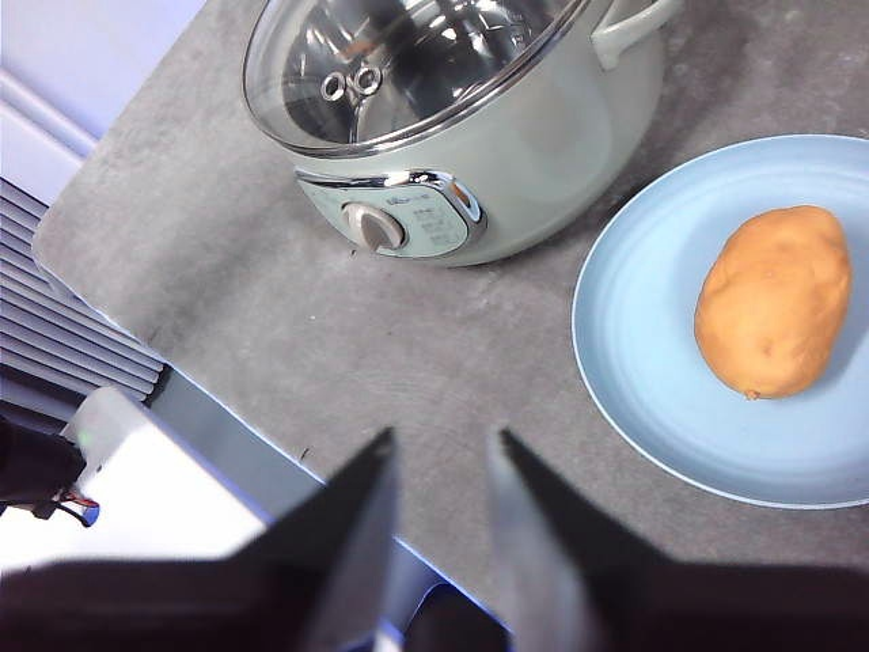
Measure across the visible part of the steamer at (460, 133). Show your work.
Real size ~ 22.4 cm
Endpoints: (264, 133), (644, 133)
Apparent size = 644 - 264 = 380 px
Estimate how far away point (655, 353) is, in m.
0.336
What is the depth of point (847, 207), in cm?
32.4
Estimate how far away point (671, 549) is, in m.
0.298
